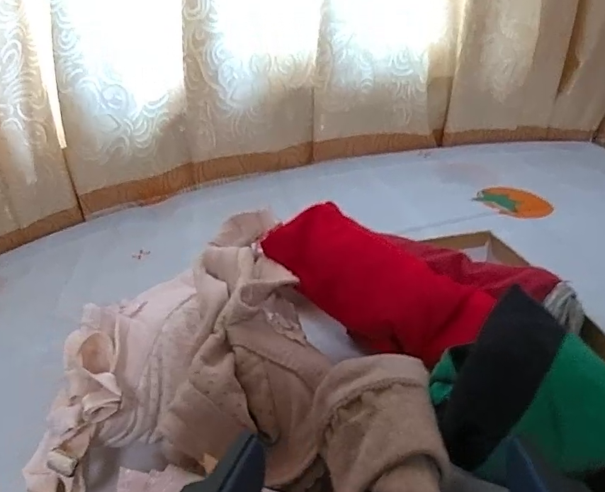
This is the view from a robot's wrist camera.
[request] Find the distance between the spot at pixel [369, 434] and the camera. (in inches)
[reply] 4.9
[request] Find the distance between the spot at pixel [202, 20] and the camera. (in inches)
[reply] 17.6
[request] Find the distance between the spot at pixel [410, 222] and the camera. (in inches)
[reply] 15.4
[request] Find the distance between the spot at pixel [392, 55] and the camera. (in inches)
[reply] 19.7
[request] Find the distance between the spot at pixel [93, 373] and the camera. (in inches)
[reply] 6.6
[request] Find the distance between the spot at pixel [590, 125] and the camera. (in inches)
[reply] 23.9
